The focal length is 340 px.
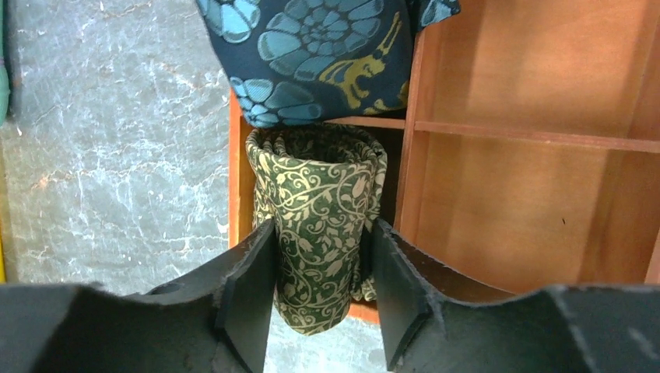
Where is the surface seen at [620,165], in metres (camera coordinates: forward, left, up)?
(0.138, -0.121, 0.009)

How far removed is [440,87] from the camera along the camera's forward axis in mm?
165

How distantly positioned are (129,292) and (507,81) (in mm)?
339

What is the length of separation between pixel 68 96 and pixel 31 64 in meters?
0.059

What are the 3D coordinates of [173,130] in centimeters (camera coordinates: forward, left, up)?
(25.1, 11.6, 4.3)

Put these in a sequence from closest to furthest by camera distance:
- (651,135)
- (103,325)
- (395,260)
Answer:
(103,325), (395,260), (651,135)

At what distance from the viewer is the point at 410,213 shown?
158mm

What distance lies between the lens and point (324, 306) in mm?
129

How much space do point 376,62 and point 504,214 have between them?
0.326 feet

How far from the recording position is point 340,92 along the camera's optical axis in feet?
0.420

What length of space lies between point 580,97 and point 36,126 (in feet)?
1.418

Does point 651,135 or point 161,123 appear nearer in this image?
point 651,135

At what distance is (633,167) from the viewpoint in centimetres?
12.9

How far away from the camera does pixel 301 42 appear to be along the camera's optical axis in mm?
113

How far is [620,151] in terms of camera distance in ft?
0.454

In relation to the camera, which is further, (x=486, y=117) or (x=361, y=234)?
(x=486, y=117)

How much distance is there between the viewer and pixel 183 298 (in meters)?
0.063
